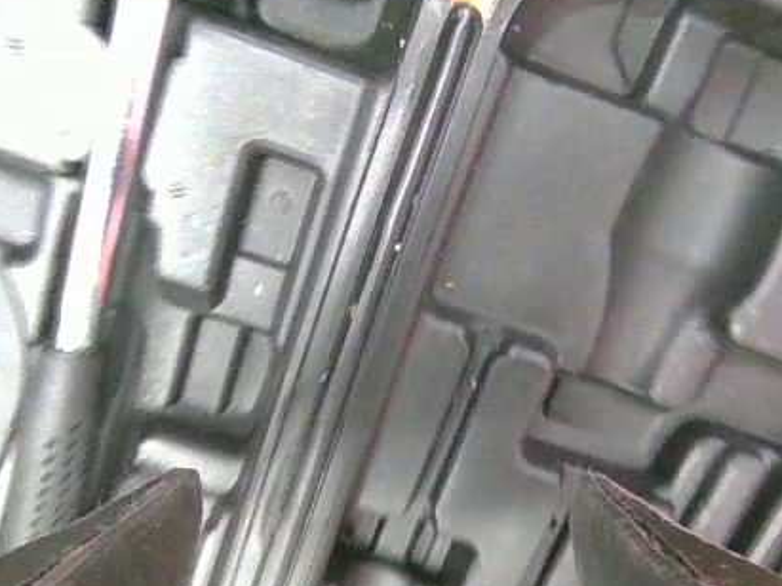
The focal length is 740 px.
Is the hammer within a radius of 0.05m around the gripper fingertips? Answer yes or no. No
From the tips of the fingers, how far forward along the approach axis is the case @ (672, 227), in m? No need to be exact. The case is 0.06m ahead.
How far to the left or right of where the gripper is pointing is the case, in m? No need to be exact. 0.07m right, roughly.
